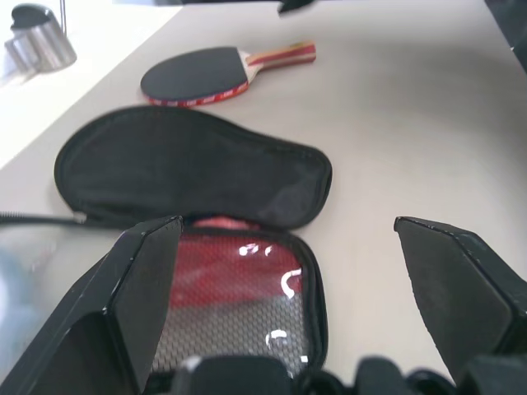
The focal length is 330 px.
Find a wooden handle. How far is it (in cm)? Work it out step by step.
Position in the image: (302, 53)
Edge pixels: (245, 61), (314, 50)
Span in the image = √((314 − 245)² + (61 − 50)²) = 70 px
Real span ≈ 9.6 cm
Depth = focal length × real span / span in the image = 330 × 9.6 / 70 = 45.3 cm
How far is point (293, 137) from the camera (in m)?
0.328
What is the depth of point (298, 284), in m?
0.213
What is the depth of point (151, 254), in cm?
7.6
